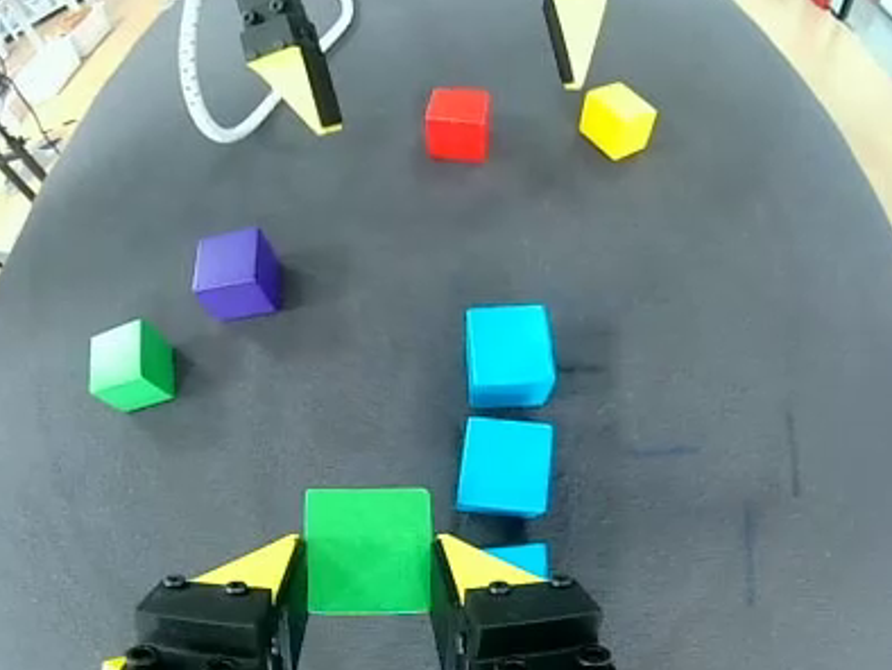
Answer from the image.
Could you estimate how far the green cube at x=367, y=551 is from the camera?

roughly 9.7cm

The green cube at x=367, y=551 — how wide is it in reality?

roughly 2.7cm

